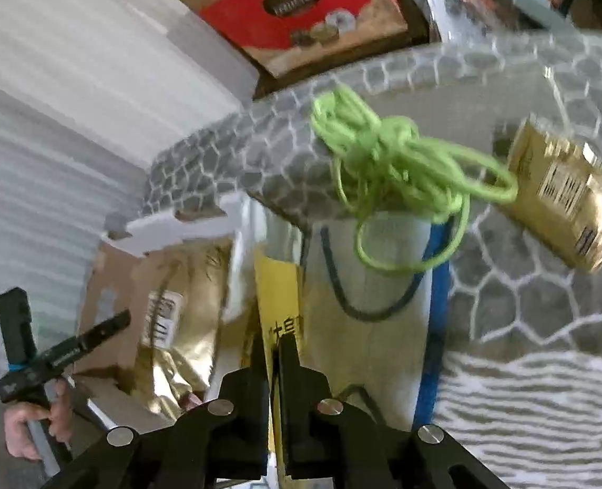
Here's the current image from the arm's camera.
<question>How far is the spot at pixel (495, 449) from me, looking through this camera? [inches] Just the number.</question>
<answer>4.6</answer>
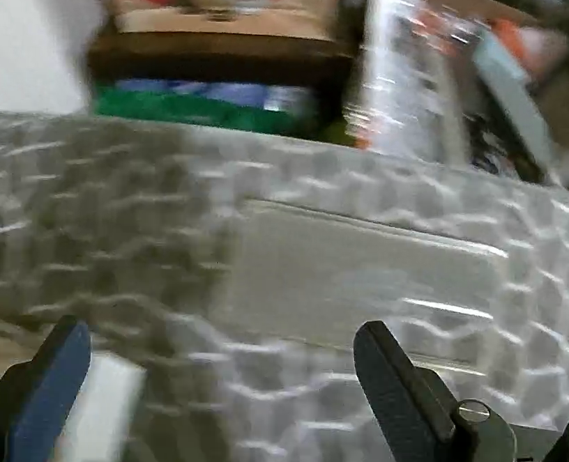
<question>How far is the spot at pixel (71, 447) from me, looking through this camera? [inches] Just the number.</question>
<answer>7.6</answer>
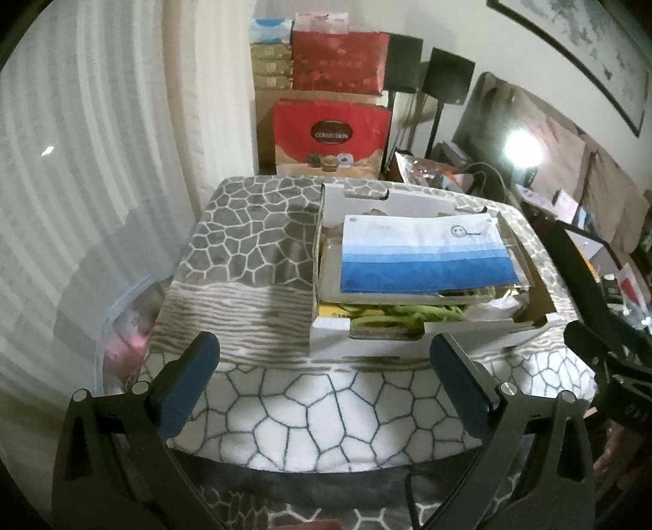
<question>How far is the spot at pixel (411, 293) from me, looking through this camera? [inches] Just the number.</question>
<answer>8.0</answer>
